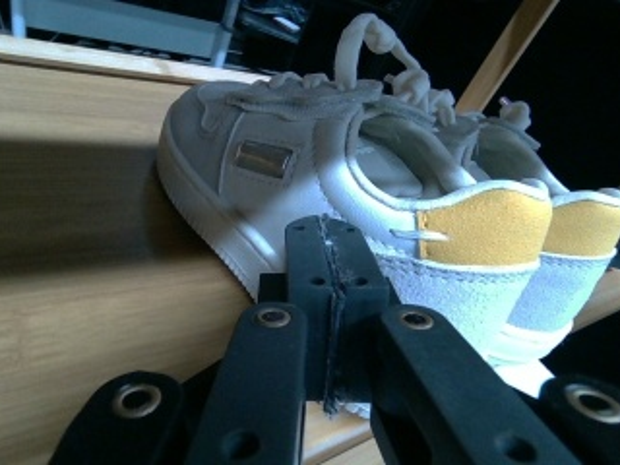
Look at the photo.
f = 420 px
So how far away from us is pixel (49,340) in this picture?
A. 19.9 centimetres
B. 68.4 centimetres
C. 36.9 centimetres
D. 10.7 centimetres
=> D
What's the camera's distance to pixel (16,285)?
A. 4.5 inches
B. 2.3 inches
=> A
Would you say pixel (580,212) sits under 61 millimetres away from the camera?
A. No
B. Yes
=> A
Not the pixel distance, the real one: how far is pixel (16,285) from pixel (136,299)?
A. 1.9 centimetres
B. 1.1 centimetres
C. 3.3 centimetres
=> C
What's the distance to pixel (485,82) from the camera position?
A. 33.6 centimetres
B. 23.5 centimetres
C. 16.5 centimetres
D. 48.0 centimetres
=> A
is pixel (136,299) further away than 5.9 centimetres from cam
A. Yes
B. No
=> A
